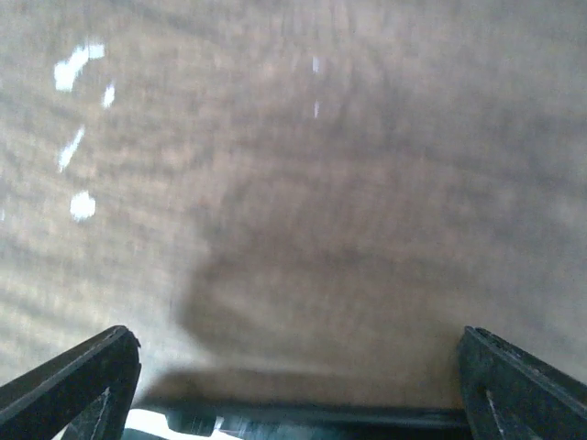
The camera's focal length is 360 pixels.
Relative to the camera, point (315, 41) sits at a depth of 104mm.
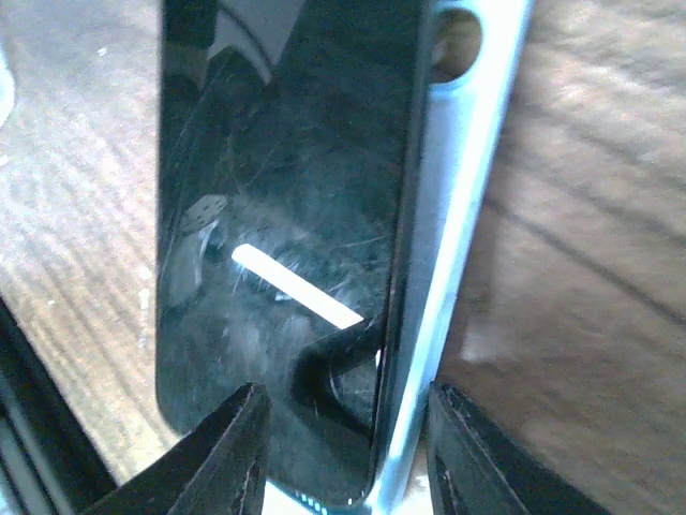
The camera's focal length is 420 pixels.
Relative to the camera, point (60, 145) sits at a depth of 190mm.
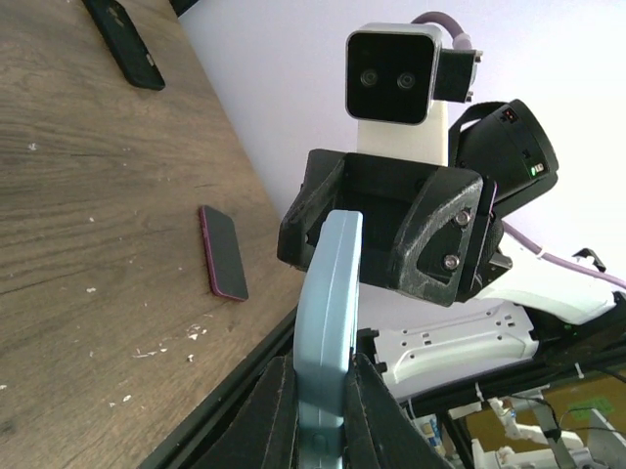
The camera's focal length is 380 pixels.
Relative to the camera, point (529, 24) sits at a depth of 660mm.
